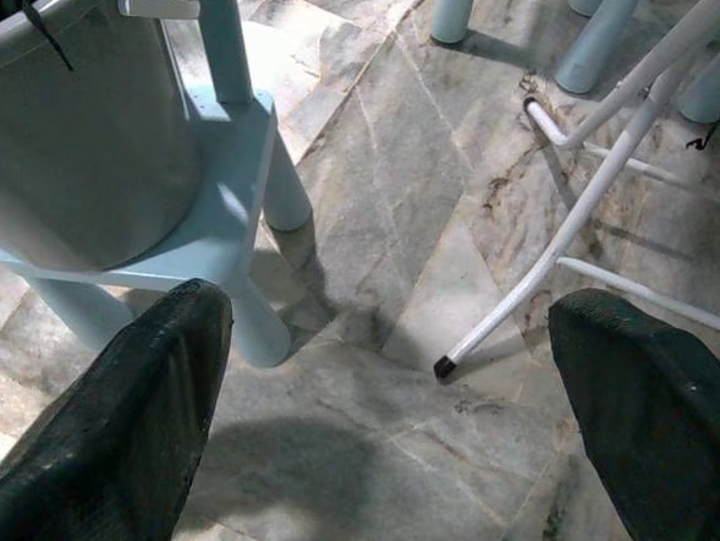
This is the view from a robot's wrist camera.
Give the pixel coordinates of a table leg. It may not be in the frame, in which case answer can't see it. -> <598, 195>
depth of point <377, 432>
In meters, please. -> 0.744 meters
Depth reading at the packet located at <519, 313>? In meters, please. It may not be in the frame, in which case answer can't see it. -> can't see it
